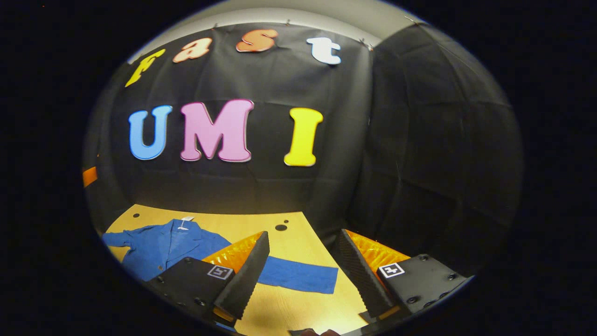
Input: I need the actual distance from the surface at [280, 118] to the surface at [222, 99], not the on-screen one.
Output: I get 30.1cm.
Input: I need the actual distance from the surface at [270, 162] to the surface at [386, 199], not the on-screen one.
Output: I get 62.3cm.
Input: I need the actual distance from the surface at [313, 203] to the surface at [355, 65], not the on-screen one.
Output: I get 104.2cm.
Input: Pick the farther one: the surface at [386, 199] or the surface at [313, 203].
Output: The surface at [313, 203] is deeper.
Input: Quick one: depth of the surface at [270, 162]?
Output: Close to 70.1cm.
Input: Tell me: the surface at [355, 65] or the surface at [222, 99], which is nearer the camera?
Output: Going with the surface at [222, 99].
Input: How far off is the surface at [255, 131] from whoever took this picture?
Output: Estimated at 63.6cm.
